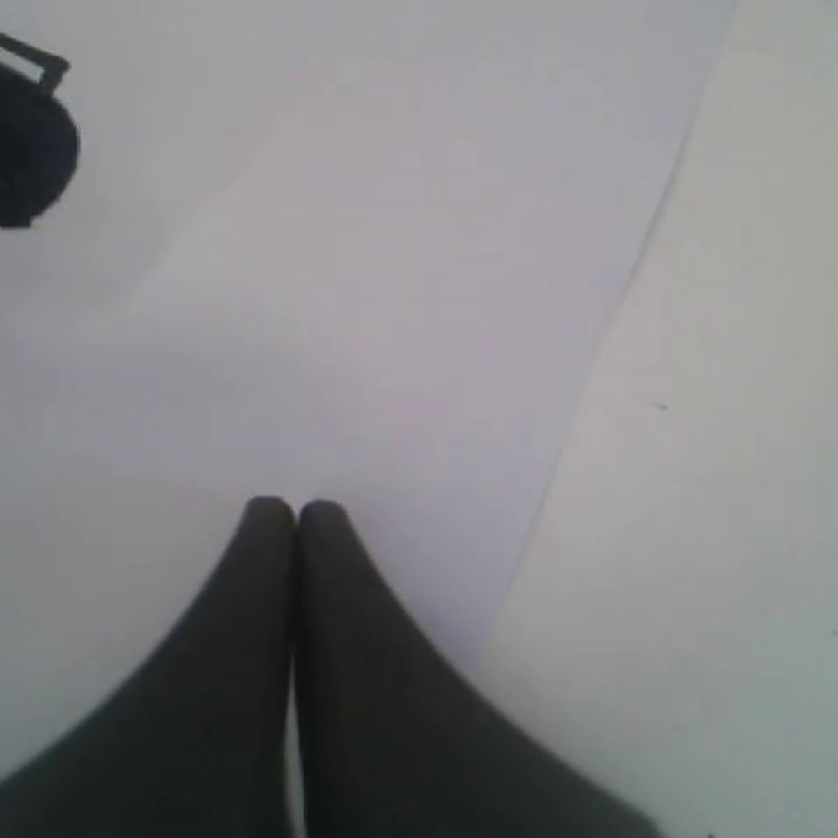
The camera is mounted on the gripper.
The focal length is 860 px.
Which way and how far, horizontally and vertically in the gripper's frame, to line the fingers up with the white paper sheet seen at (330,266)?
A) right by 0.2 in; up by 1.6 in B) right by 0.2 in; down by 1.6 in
A
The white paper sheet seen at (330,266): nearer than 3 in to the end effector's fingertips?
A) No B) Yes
B
